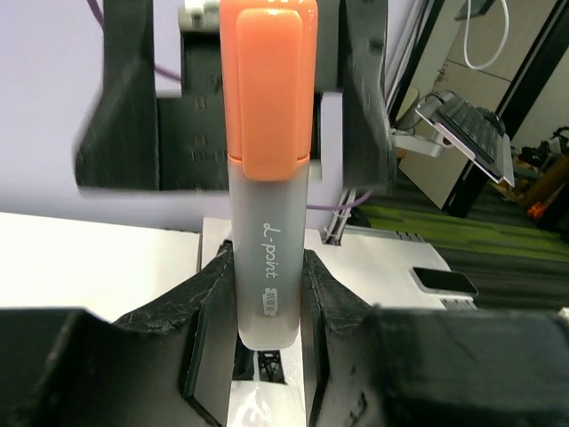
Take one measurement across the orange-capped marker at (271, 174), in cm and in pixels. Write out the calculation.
Real size ~ 2.2 cm
Opposite edges: (229, 174), (307, 174)
Size in the image = 307 - 229 = 78 px
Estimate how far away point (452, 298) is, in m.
0.76
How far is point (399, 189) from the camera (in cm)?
337.7
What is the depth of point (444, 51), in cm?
313.3
